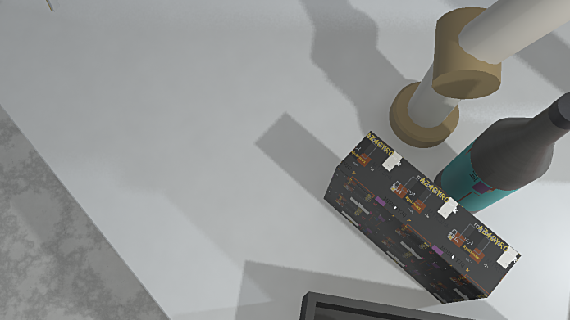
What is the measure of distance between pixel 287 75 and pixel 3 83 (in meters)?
0.44

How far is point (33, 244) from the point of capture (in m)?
1.56

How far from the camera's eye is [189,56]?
32.50 inches

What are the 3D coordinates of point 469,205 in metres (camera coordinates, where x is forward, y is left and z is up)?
(0.699, -0.240, -0.060)

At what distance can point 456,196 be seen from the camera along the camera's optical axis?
69.7cm

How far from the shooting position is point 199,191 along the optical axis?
0.76 m

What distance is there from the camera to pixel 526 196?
0.77 metres

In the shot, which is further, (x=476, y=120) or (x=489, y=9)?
(x=476, y=120)

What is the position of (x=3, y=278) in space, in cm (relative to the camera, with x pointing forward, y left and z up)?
(152.5, 83.8, -35.4)

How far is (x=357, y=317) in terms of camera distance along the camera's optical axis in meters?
0.71

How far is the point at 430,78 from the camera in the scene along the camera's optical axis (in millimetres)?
664

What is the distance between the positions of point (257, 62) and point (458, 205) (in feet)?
1.26

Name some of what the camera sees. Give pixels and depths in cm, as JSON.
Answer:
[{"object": "bottle", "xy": [510, 154], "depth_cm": 56.2}, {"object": "box", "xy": [418, 223], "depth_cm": 59.5}]

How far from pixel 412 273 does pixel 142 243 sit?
0.38 m

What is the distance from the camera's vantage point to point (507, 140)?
1.844ft

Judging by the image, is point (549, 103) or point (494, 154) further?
point (549, 103)

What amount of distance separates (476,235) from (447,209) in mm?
42
